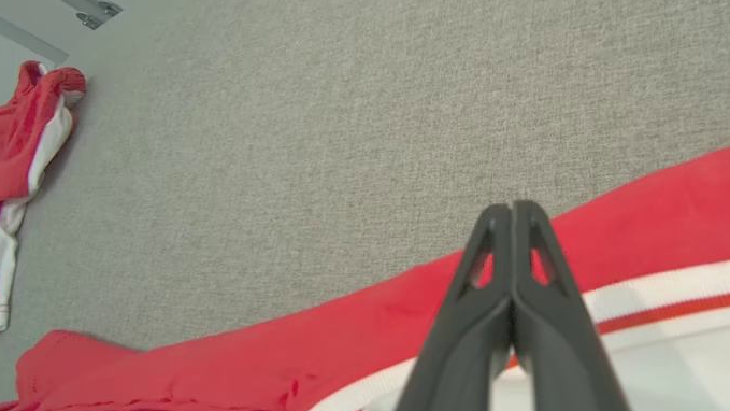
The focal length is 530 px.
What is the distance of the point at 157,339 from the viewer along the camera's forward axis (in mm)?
315

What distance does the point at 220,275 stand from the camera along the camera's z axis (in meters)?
0.296

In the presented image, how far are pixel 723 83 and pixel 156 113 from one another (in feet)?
1.215

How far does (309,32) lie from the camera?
1.086 ft

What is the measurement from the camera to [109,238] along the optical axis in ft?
1.272

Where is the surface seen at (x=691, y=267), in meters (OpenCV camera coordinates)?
(0.087, 0.017, 0.129)

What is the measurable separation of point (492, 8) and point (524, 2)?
0.054 feet

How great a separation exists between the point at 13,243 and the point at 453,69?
403 mm

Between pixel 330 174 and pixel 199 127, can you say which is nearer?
pixel 330 174

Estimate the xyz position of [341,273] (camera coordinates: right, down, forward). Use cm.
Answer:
(-0.9, 2.9, 24.1)

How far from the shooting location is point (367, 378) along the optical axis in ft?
0.562

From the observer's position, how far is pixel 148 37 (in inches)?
19.49

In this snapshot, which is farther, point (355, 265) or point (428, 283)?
point (355, 265)

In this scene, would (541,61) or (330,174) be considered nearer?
(541,61)

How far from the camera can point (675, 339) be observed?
12.7 cm

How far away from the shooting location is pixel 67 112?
0.494 m

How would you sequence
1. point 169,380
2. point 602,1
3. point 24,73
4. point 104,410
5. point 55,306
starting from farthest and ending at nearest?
point 24,73 → point 55,306 → point 104,410 → point 169,380 → point 602,1

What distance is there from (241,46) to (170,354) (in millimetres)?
212

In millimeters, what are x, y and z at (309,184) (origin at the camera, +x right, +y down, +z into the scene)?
(-26, -11, 275)

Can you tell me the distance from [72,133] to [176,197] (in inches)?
8.33

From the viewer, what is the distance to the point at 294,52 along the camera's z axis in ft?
1.086

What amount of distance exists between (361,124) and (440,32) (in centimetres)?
5.9

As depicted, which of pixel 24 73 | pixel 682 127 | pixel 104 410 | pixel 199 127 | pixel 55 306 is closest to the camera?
pixel 682 127
